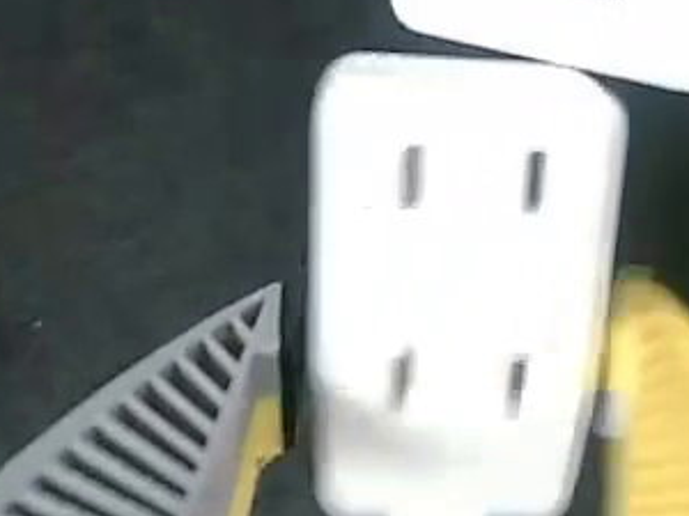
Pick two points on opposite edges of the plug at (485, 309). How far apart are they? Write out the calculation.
Actual span ~ 3.0 cm
Opposite edges: (310, 300), (605, 316)
Span in the image = sqrt((605 - 310)**2 + (316 - 300)**2) = 295 px
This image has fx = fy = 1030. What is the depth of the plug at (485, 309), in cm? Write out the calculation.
Depth = focal length * actual span / span in the image = 1030 * 3.0 / 295 = 10.5 cm
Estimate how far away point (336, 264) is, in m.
0.10
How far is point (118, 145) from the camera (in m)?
0.13
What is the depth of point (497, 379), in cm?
10.7
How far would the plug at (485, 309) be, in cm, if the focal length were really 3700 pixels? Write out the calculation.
Depth = focal length * actual span / span in the image = 3700 * 3.0 / 295 = 37.6 cm
